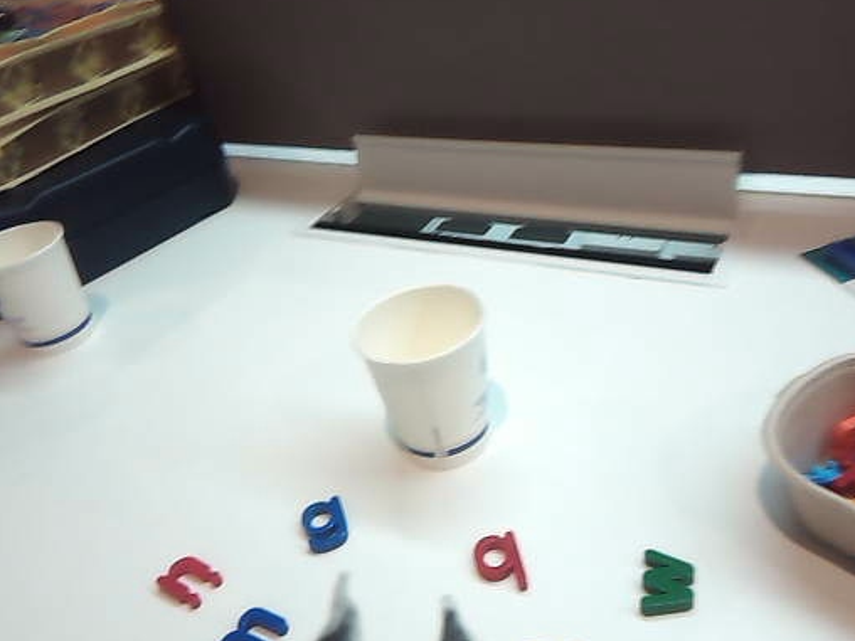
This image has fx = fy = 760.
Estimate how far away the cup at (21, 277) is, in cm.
59.6
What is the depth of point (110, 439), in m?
0.498
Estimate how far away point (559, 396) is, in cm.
47.2
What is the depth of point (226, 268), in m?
0.679
